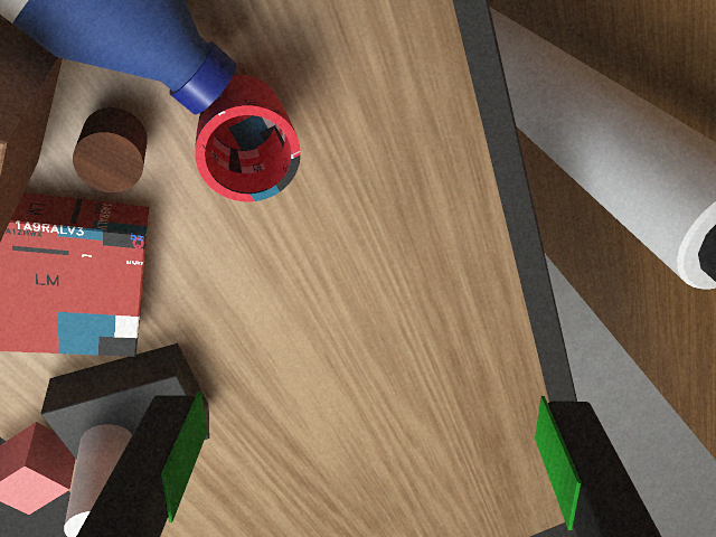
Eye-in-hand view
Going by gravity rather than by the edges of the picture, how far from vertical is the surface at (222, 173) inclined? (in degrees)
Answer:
2 deg
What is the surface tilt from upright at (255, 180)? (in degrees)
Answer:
2 deg
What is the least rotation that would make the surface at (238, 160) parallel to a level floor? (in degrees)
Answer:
86 deg
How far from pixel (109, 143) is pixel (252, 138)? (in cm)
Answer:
7.1 cm
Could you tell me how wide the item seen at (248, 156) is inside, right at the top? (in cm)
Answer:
3.9 cm
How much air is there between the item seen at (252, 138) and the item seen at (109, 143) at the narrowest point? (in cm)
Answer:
2.7 cm
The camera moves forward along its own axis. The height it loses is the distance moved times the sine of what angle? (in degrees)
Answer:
52 deg
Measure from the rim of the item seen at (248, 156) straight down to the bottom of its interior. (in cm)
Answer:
4.4 cm
